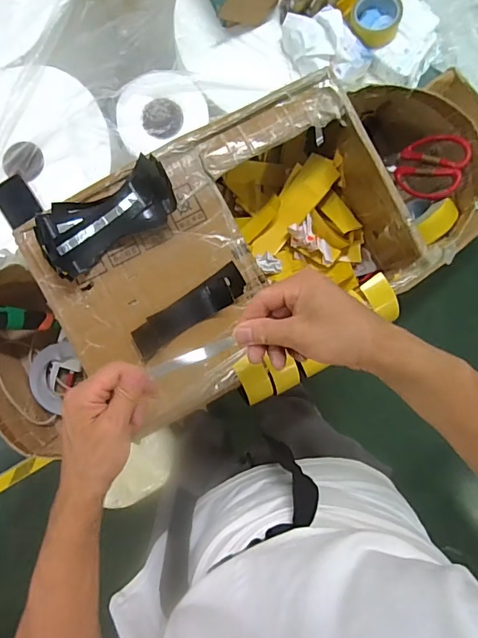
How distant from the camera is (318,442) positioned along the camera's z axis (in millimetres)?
709

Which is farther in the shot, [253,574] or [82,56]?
[82,56]

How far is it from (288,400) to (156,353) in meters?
0.510

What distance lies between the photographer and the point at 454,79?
1.138 metres

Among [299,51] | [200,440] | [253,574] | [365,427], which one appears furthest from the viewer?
[365,427]

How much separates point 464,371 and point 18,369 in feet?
1.959

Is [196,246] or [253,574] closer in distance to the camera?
[253,574]

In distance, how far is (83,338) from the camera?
533mm

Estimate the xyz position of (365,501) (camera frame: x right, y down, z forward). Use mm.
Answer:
(134, 195, 500)

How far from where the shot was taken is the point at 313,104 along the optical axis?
1.898 ft

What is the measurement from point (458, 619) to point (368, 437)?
4.129ft

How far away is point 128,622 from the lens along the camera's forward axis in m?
0.527

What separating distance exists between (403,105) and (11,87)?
0.740m

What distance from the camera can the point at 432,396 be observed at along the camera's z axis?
399mm

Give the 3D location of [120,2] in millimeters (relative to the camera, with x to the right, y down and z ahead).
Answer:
(-275, -734, 984)

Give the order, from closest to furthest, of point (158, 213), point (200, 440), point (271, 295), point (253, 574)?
point (253, 574)
point (271, 295)
point (158, 213)
point (200, 440)

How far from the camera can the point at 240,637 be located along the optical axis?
297 mm

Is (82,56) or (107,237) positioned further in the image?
(82,56)

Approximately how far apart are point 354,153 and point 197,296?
0.976 ft

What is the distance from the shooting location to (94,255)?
533 millimetres

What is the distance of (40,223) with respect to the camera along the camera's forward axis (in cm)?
50.5

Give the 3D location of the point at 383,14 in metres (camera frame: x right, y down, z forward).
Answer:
(0.278, -0.591, 0.869)

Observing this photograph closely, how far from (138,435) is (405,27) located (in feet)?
2.971
